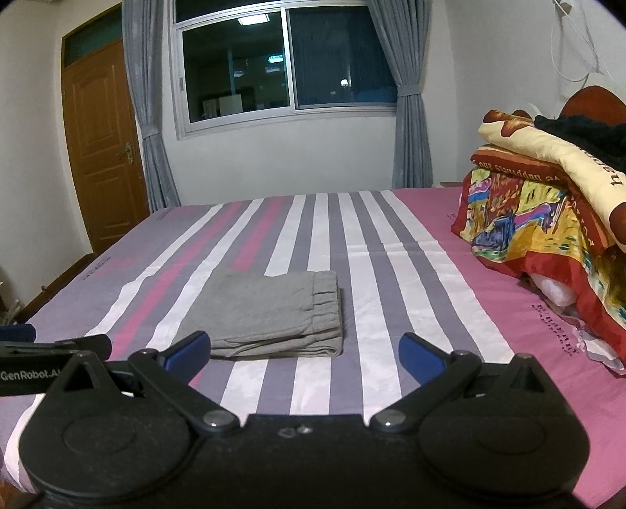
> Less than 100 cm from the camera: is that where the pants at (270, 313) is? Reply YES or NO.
YES
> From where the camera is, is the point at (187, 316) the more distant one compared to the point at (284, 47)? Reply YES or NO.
NO
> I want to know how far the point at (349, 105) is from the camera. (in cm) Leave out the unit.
189.7
